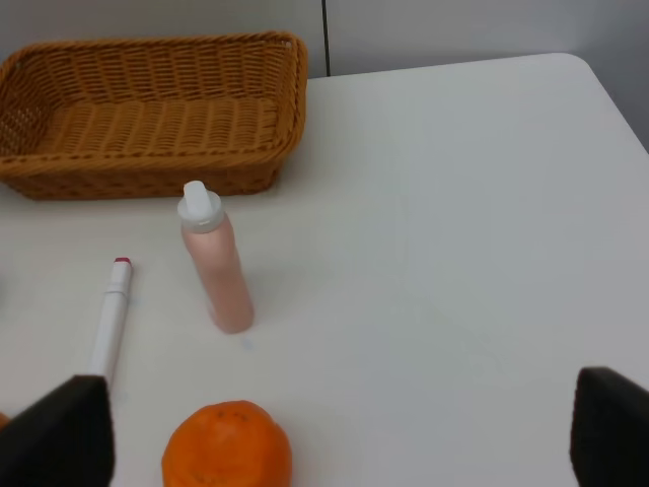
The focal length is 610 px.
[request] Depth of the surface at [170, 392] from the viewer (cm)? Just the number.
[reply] 42.2
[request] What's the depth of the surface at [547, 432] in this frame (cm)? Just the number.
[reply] 38.6
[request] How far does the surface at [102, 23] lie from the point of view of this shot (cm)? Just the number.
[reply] 66.7
